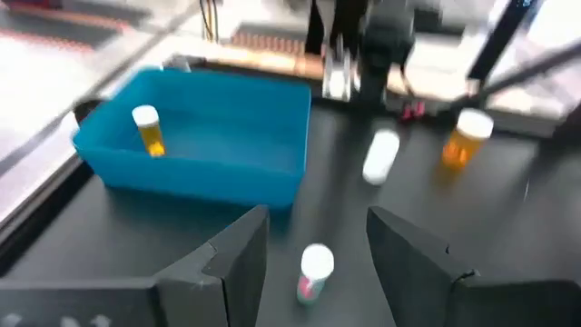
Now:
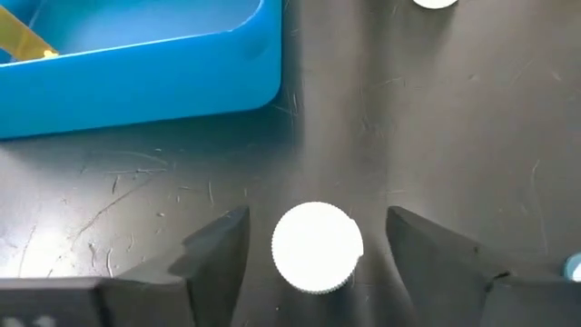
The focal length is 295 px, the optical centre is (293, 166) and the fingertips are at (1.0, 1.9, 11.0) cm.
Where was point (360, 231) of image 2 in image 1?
[334, 259]
